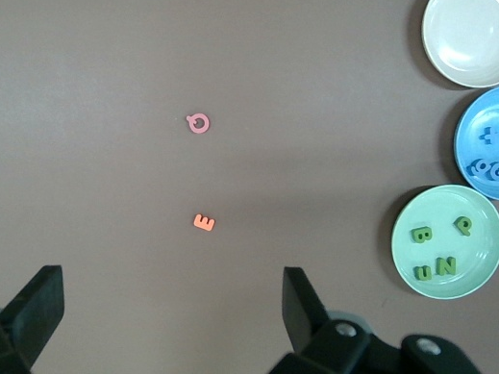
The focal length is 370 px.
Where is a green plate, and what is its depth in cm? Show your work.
Pixel: (446, 235)
Edges: (446, 186), (446, 298)
Size in pixels = 298 - 186 = 112 px
Actual size ≈ 19.5 cm
Distance from the camera = focal length * actual size / size in pixels = 370 * 19.5 / 112 = 64.4 cm
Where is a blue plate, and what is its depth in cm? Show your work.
Pixel: (478, 131)
Edges: (477, 98), (477, 189)
Size in pixels = 189 - 98 = 91 px
Actual size ≈ 15.6 cm
Distance from the camera = focal length * actual size / size in pixels = 370 * 15.6 / 91 = 63.4 cm
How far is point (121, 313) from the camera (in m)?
0.635
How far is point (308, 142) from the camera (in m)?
0.636
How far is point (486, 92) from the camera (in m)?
0.619
